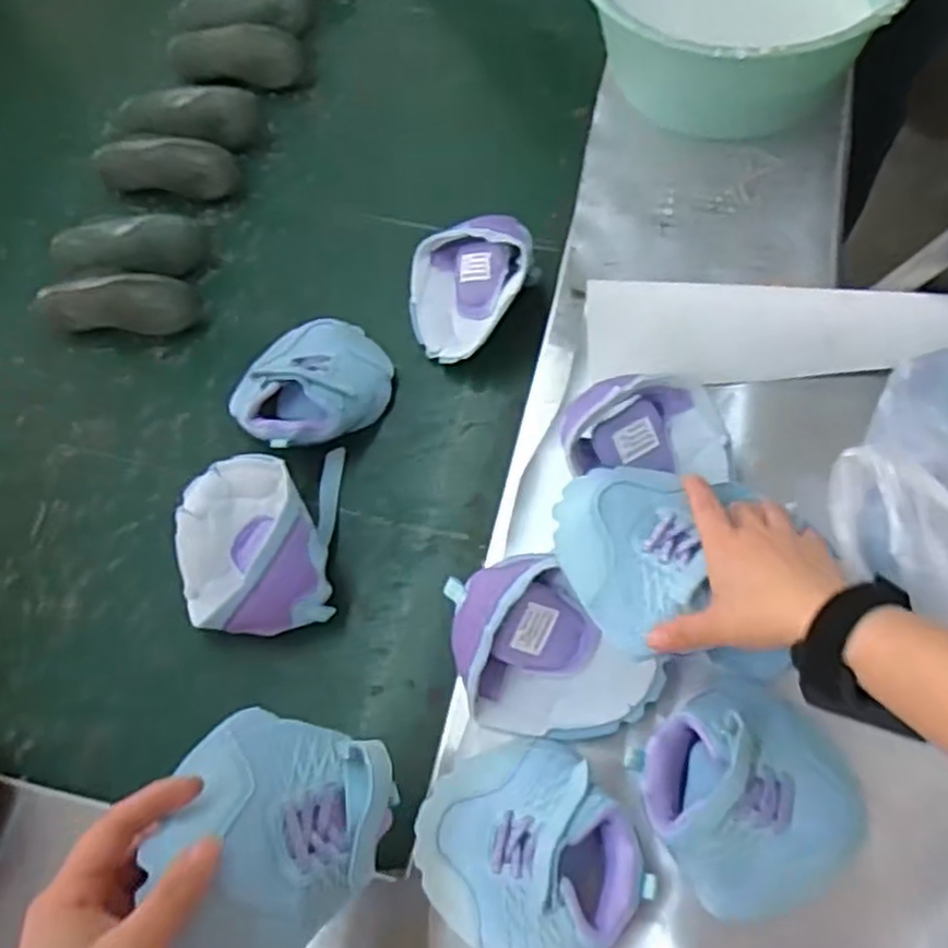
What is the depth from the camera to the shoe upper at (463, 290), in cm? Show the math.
Opposite edges: (471, 218), (470, 358)
Actual span parallel to the image plane ≈ 12.4 cm
Apparent span = √((471 − 470)² + (358 − 218)²) = 140 px
Focal length ≈ 770 px
Depth = focal length × actual span / apparent span = 770 × 12.4 / 140 = 68.2 cm
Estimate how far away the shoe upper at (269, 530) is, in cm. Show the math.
Opposite edges: (259, 453), (259, 636)
Actual span parallel to the image plane ≈ 14.2 cm
Apparent span = 636 − 453 = 183 px
Depth = focal length × actual span / apparent span = 770 × 14.2 / 183 = 59.7 cm
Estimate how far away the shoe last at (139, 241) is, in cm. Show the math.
Opposite edges: (51, 241), (210, 246)
Actual span parallel to the image plane ≈ 15.2 cm
Apparent span = √((210 − 51)² + (246 − 241)²) = 159 px
Depth = focal length × actual span / apparent span = 770 × 15.2 / 159 = 73.6 cm
